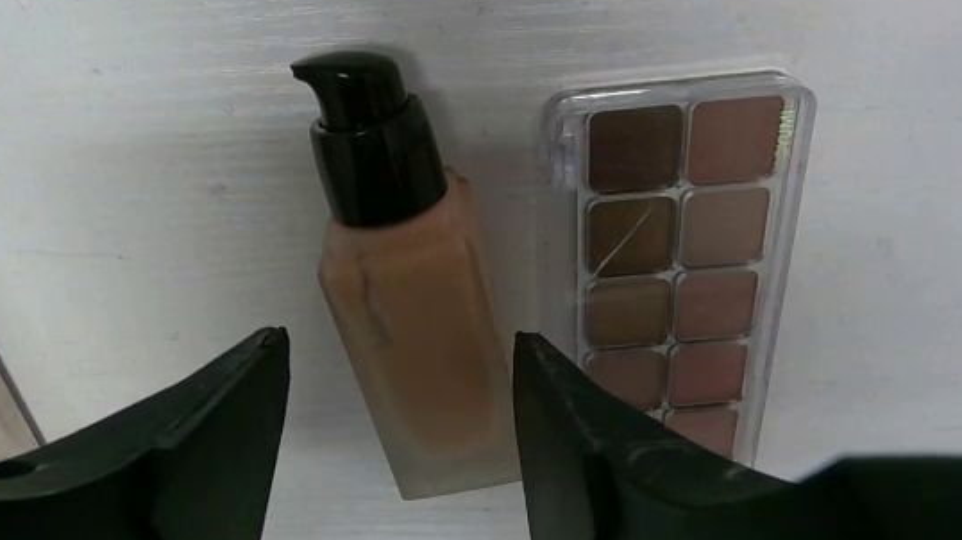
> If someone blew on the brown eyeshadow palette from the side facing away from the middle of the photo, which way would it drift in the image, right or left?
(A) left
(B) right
A
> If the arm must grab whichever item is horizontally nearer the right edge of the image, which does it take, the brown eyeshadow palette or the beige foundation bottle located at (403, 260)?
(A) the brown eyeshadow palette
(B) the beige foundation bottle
A
